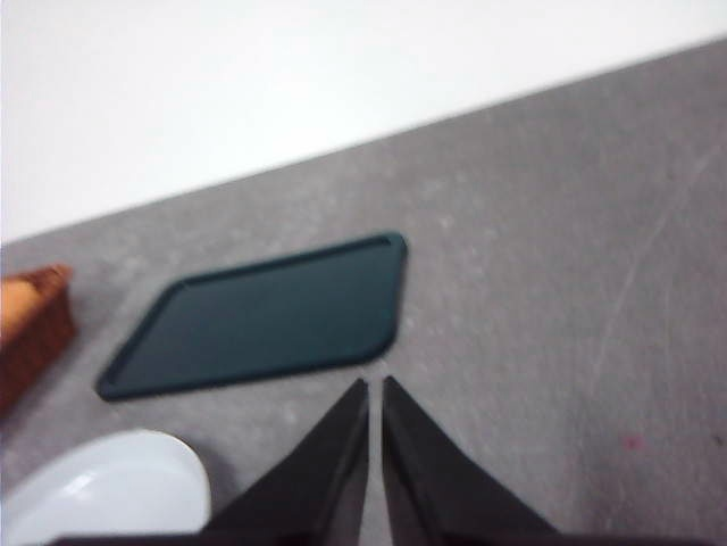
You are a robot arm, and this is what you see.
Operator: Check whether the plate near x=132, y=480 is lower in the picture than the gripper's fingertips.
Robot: Yes.
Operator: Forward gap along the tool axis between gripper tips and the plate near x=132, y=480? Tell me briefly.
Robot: 6.3 inches in the pointing direction.
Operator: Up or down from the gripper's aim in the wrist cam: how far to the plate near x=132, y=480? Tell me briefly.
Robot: About 6.9 inches down.
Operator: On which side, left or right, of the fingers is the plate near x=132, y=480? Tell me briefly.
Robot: Left!
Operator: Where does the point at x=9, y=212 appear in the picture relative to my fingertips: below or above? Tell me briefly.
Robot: The point at x=9, y=212 appears above the fingertips in the picture.
